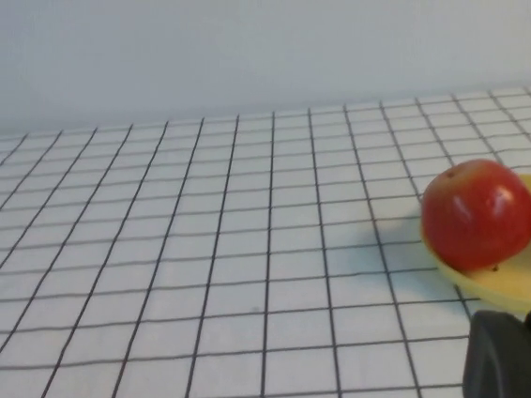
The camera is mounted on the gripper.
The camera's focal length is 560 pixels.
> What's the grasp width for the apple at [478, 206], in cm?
About 7.7 cm, judging by the image.
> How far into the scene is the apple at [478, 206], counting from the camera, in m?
It's about 0.387 m away.
